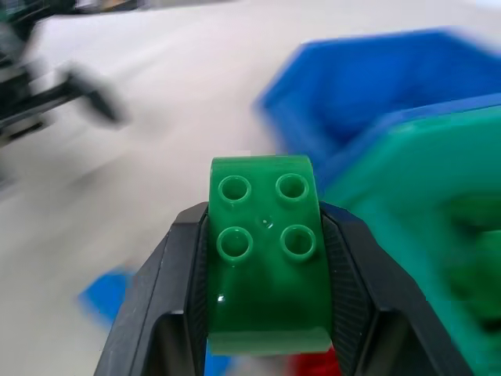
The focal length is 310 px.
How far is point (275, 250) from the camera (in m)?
0.080
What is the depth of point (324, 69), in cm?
26.5
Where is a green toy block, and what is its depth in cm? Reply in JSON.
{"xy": [266, 251], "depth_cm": 8.0}
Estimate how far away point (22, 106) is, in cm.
21.8
